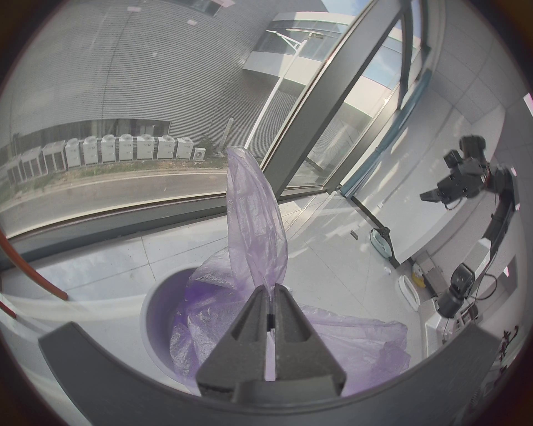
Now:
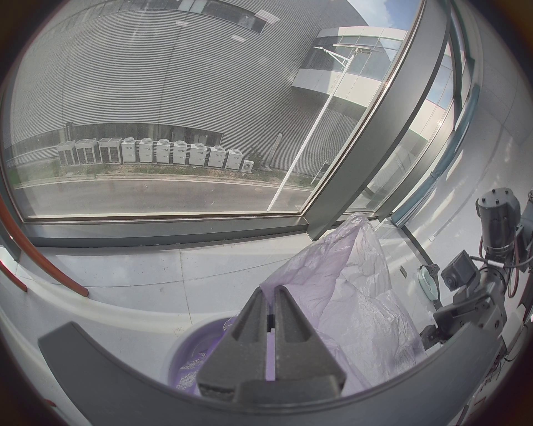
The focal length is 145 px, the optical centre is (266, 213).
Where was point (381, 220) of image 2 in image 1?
[330, 193]
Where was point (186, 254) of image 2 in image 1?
[148, 240]
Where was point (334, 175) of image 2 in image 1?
[275, 152]
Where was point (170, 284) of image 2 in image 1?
[137, 269]
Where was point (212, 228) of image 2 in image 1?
[168, 212]
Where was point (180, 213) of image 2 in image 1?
[136, 203]
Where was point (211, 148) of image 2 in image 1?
[159, 138]
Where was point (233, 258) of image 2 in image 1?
[192, 237]
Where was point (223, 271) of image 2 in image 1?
[184, 249]
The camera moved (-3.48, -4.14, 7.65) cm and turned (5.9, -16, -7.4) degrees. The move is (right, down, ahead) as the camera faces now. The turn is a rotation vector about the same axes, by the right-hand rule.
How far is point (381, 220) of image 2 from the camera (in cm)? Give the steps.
Same point in image 1: (330, 193)
Lens distortion: too large to triangulate
Estimated depth ≈ 157.9 cm
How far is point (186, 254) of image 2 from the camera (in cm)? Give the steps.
Same point in image 1: (148, 240)
Lens distortion: too large to triangulate
Estimated depth ≈ 45.0 cm
